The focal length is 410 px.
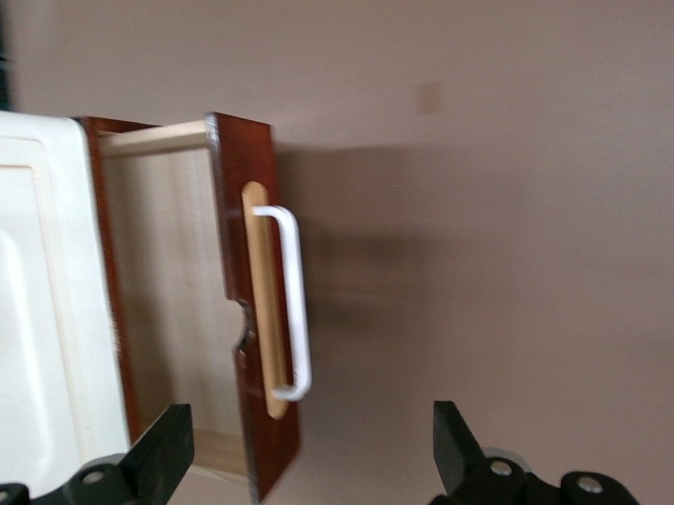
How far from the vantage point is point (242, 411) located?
0.337 m

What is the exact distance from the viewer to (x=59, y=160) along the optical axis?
31.0 cm

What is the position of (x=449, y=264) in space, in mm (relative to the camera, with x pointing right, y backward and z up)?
(113, -422, -7)

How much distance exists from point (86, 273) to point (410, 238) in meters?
0.301

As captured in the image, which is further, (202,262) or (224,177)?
(202,262)

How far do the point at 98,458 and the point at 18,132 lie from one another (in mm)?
267

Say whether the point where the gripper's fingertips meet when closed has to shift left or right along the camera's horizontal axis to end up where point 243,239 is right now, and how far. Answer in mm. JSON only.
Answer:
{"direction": "left", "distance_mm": 64}

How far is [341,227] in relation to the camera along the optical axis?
46.2cm

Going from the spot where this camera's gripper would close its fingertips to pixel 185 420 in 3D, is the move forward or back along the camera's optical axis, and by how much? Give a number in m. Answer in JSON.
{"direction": "back", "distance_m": 0.023}

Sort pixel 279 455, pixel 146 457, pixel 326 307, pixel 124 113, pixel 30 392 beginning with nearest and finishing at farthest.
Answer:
pixel 146 457, pixel 30 392, pixel 279 455, pixel 326 307, pixel 124 113

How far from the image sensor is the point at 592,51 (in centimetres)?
33.8

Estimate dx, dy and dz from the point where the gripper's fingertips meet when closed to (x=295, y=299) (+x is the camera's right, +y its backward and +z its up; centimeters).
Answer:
(-2.6, -18.2, 1.8)

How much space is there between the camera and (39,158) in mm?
297

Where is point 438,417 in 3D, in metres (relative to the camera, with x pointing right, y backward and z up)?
(0.033, -0.136, -0.053)

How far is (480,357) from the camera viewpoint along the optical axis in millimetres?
429

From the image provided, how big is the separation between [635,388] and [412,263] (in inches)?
9.29

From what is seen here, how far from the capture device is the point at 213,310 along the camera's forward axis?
1.351 ft

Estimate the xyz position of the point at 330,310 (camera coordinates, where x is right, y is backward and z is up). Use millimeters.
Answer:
(-12, -491, -63)

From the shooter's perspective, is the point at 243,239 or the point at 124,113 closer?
the point at 243,239

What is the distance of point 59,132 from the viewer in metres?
0.309

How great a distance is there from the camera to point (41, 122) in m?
0.299

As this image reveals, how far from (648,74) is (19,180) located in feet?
1.589

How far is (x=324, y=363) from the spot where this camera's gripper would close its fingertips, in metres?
0.355

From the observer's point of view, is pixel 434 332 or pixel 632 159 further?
pixel 434 332

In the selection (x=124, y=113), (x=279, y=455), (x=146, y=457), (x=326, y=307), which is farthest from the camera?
(x=124, y=113)

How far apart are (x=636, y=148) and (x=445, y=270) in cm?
19.3

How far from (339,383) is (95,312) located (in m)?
0.286
